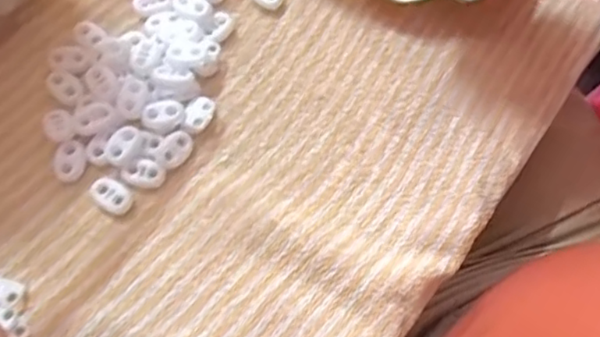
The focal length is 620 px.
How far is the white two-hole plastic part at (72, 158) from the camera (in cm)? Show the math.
Endpoints: (70, 139), (70, 183)
Physical size ≈ 2.3 cm
Apparent size = 183 - 139 = 44 px
Depth = focal length * physical size / apparent size = 620 * 2.3 / 44 = 32.4 cm
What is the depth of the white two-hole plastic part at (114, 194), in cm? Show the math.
Endpoints: (93, 182), (129, 210)
Physical size ≈ 2.4 cm
Apparent size = sqrt((129 - 93)^2 + (210 - 182)^2) = 46 px
Depth = focal length * physical size / apparent size = 620 * 2.4 / 46 = 32.3 cm
